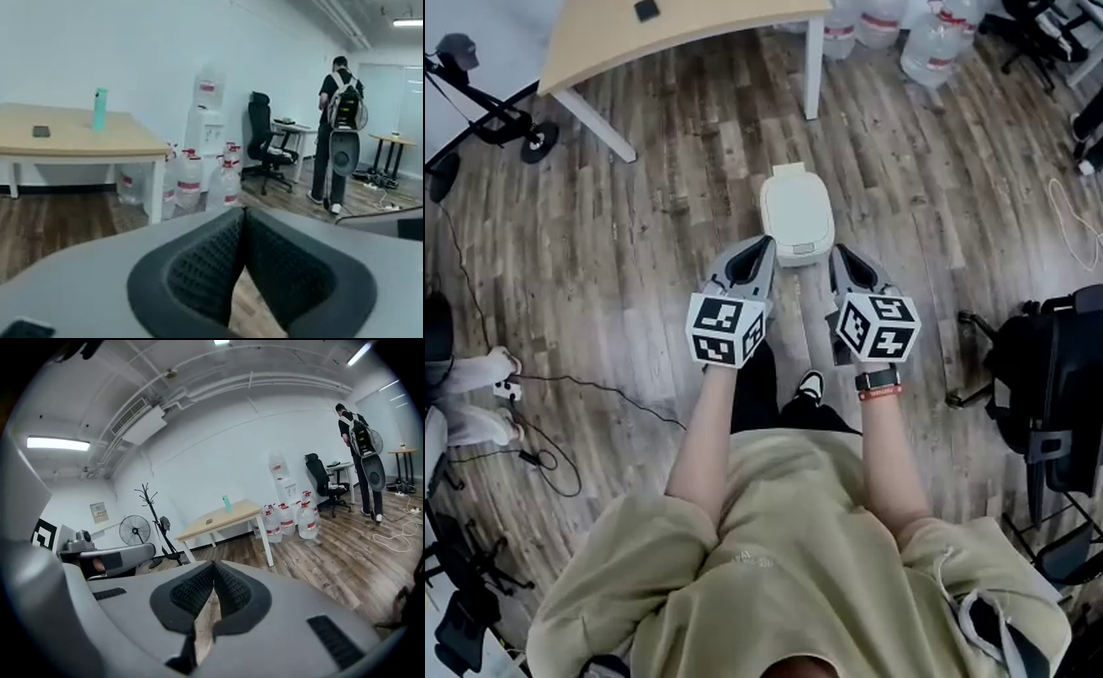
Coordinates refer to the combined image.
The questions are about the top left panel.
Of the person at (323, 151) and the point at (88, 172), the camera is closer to the point at (88, 172).
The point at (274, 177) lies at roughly 2.97 metres from the camera.
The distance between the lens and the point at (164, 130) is 2.32 metres.
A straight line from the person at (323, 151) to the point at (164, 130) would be 1.99 metres long.
